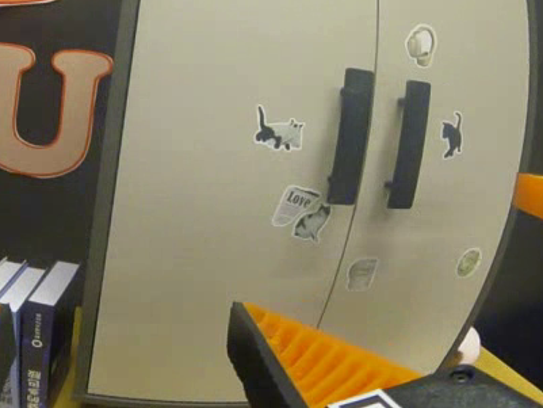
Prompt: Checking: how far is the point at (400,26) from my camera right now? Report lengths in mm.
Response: Around 440 millimeters.

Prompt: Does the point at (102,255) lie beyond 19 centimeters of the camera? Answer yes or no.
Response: Yes

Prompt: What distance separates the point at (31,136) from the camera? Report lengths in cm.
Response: 80 centimeters.

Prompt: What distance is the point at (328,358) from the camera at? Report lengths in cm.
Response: Estimated at 13 centimeters.

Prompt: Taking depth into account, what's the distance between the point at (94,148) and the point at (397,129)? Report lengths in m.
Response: 0.63 meters

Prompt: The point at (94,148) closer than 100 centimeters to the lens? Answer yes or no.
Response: Yes

